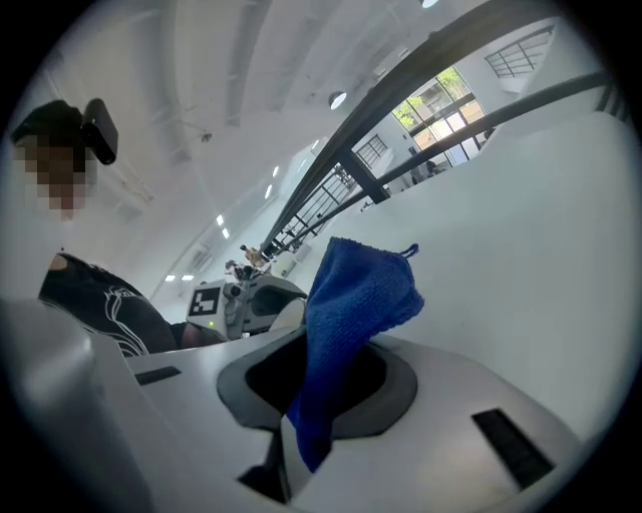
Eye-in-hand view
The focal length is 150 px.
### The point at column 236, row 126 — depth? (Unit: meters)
About 2.782 meters.

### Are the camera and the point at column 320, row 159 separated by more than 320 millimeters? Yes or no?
Yes.

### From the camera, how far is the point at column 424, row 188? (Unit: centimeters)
About 29.6 centimeters.

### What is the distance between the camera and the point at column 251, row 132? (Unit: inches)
About 121.9 inches.

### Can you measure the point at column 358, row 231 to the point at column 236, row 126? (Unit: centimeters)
About 444.2 centimeters.

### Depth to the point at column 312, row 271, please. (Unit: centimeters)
About 51.4 centimeters.

